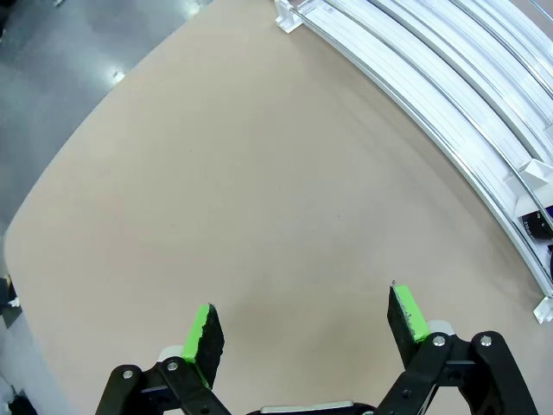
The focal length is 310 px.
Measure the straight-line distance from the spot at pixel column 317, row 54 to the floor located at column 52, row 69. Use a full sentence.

The vector from the spot at pixel column 317, row 54 to the floor located at column 52, row 69 has a length of 223.5 centimeters.

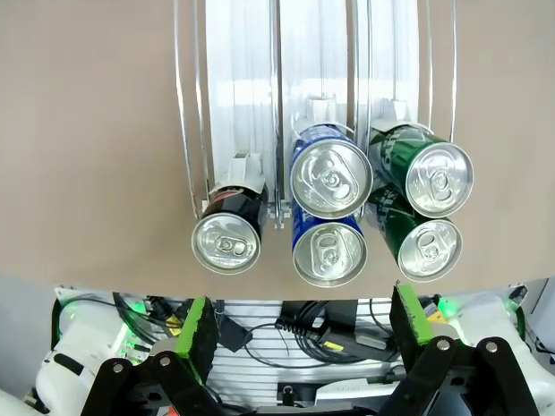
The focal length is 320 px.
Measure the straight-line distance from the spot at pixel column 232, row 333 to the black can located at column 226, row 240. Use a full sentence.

The vector from the spot at pixel column 232, row 333 to the black can located at column 226, row 240 has a length of 44.0 centimeters.

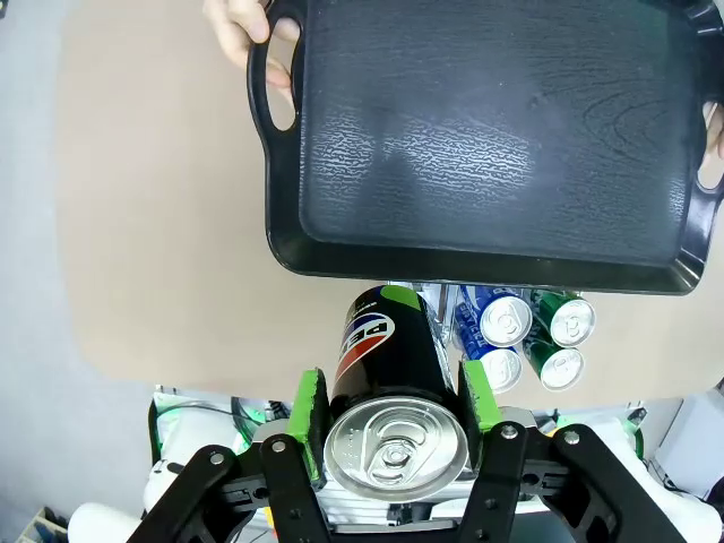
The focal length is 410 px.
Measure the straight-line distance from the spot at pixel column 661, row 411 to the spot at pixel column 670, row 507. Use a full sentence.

The vector from the spot at pixel column 661, row 411 to the spot at pixel column 670, row 507 has a length of 153.0 centimeters.

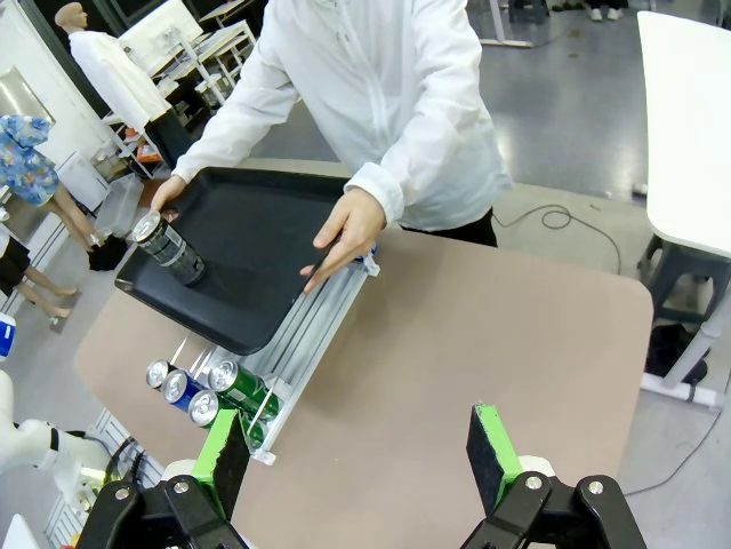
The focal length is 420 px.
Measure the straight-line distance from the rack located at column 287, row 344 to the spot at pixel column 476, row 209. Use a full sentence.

The vector from the rack located at column 287, row 344 to the spot at pixel column 476, row 209 has a length of 47.2 centimeters.

